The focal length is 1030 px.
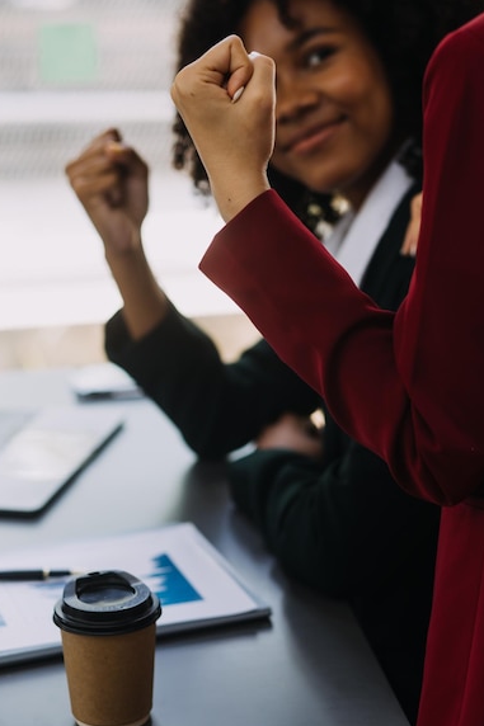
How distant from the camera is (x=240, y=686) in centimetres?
81

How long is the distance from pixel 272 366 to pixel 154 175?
126cm

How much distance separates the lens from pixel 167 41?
2.56 metres

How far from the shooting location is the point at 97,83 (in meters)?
2.58

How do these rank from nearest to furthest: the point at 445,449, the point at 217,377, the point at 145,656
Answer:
the point at 445,449, the point at 145,656, the point at 217,377

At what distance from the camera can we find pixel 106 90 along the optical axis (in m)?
2.59

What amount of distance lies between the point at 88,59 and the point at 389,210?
4.88 ft

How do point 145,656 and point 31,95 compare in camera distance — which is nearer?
point 145,656

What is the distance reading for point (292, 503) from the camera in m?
1.08

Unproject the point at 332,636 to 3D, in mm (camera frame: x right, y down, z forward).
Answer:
(79, 240, 904)

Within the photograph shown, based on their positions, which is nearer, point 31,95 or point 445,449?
point 445,449

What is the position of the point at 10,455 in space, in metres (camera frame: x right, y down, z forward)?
(-0.31, 0.12, 1.39)

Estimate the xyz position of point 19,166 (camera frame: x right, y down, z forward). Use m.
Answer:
(-0.56, -0.50, 2.61)

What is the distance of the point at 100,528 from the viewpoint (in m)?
1.14

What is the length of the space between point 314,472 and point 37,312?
5.66ft

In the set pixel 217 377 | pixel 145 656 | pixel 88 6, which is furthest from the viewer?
pixel 88 6

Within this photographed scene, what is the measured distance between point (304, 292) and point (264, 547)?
505mm

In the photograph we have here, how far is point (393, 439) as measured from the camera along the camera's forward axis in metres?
0.64

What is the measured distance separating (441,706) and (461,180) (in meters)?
0.37

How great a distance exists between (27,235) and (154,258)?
338mm

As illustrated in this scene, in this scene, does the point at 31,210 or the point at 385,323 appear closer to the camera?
the point at 385,323

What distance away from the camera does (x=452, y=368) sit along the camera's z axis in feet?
1.94

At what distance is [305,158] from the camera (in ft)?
4.78
